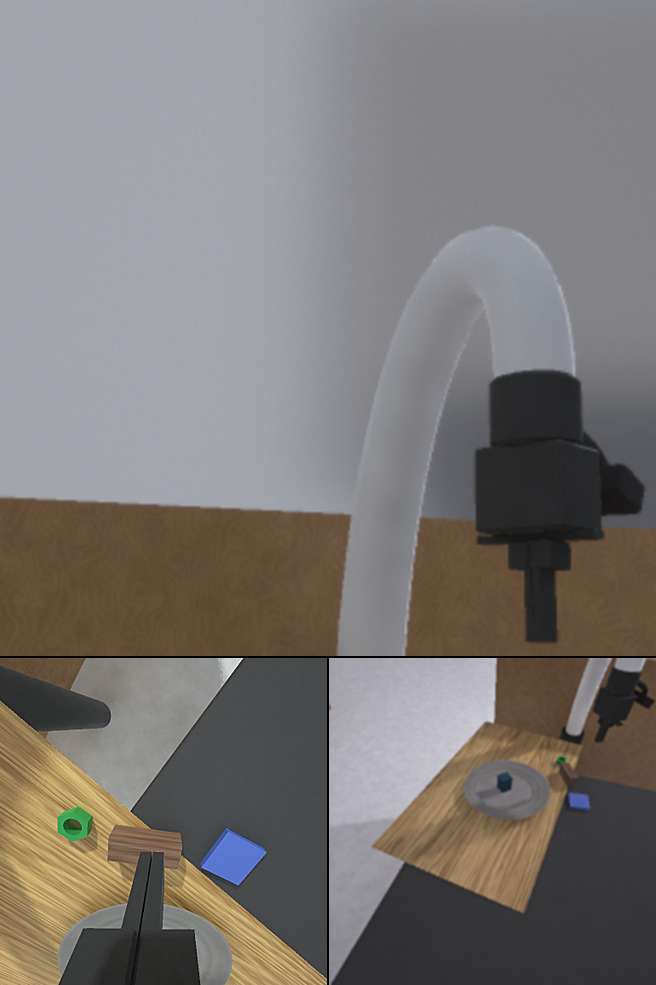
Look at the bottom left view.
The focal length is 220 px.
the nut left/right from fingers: Left by 4 inches.
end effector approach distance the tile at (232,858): 5 inches.
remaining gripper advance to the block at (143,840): 4 inches.
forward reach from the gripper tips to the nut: 5 inches.
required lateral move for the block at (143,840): Left.
